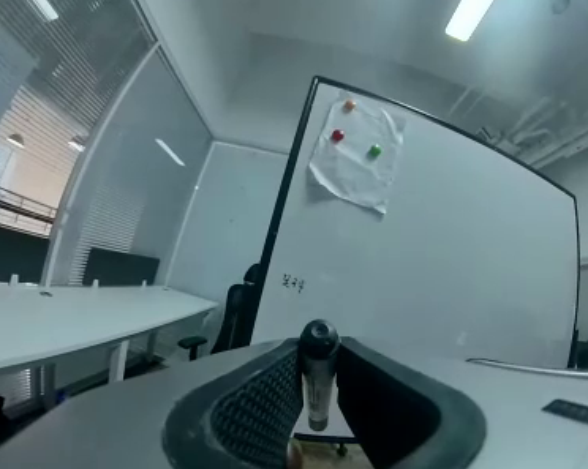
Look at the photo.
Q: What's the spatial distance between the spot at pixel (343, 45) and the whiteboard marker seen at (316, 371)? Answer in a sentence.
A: Measured point to point, the spot at pixel (343, 45) and the whiteboard marker seen at (316, 371) are 2.92 metres apart.
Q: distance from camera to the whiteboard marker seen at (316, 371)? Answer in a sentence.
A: In camera coordinates, the whiteboard marker seen at (316, 371) has a depth of 0.10 metres.
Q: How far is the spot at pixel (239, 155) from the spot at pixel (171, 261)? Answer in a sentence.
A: The vector from the spot at pixel (239, 155) to the spot at pixel (171, 261) has a length of 1.22 metres.
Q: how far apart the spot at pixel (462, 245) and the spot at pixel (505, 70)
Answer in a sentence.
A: The spot at pixel (462, 245) and the spot at pixel (505, 70) sit about 2.51 metres from each other.
